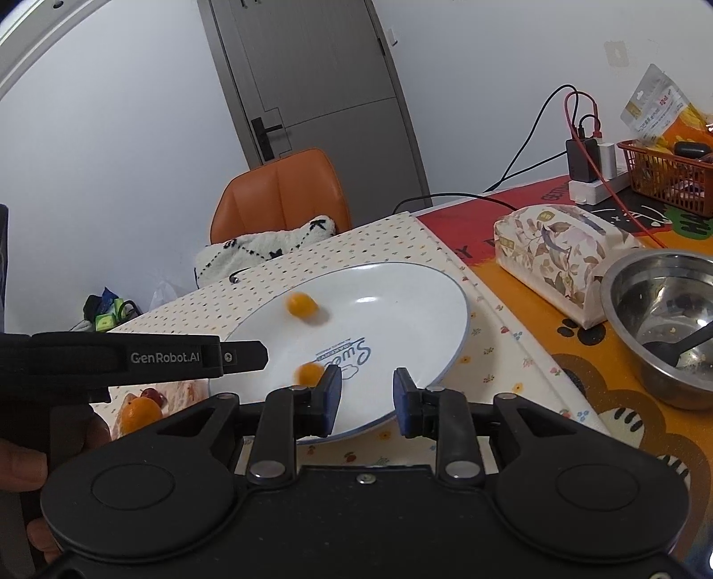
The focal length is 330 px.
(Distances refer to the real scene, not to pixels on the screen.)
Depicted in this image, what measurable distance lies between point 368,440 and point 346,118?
1.683 m

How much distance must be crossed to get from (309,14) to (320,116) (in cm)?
61.0

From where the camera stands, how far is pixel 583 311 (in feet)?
0.666

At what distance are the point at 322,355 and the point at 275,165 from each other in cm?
86.9

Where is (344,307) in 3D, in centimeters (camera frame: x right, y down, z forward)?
(-2.1, 1.2, 31.5)

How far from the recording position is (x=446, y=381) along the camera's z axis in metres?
0.215

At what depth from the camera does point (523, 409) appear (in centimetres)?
7.9

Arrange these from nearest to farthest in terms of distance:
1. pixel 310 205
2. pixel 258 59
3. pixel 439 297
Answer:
pixel 439 297
pixel 310 205
pixel 258 59

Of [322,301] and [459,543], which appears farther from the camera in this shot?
[322,301]

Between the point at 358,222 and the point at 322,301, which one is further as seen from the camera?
the point at 358,222

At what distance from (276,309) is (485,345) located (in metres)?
0.194

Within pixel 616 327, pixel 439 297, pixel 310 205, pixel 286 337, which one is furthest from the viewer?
pixel 310 205

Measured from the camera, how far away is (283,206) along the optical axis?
970mm

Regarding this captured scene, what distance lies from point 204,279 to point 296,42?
1313mm

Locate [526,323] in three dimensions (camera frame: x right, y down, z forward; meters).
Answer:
(0.128, 0.024, 0.244)

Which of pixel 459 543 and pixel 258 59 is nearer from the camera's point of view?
pixel 459 543

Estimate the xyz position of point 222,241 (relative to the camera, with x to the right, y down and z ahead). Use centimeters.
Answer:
(-44.3, -16.1, 94.7)

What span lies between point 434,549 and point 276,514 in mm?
26

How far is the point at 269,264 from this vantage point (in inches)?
21.69

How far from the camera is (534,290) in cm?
26.7

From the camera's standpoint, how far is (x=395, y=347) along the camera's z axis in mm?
254

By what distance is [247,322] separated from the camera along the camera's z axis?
297mm

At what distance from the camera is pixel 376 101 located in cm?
153.3
